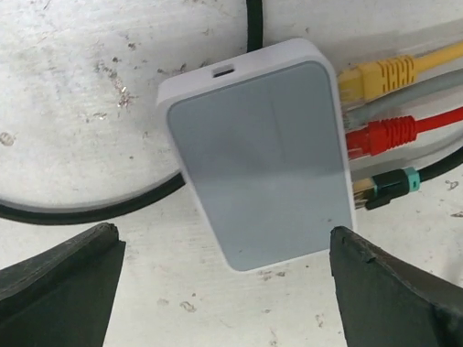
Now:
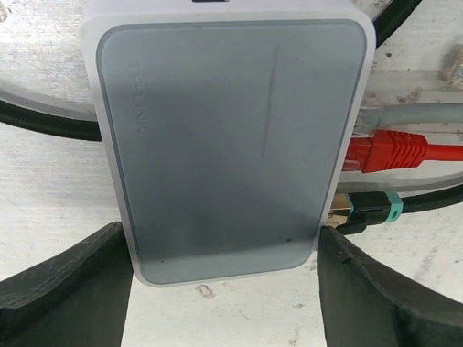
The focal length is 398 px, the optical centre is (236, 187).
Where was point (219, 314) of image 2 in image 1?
[205, 325]
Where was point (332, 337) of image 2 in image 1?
on the gripper
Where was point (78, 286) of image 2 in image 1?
on the gripper
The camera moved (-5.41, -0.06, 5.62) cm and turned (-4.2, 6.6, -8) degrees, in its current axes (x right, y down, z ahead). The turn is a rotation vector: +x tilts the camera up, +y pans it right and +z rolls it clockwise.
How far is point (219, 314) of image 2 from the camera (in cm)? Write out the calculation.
In image 1: (205, 325)
Lens distortion: small
Without the rotation = (205, 325) rotated by (4.2, -6.6, 8) degrees = (143, 287)
Disparity in x = 143 − 219 = -76 px
Pixels from centre = 143 − 236 = -93 px
Depth = (focal length × move right − pixels from centre × move ahead) / disparity = (398 × (-5.41) − (-93) × 5.62) / (-76) = (-2153.18 − (-522.66)) / (-76) = -1630.52 / (-76) = 21.5 cm
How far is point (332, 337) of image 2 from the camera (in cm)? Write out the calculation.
In image 1: it moves with the camera, so can't triangulate
Depth by eye ≈ 11.6 cm
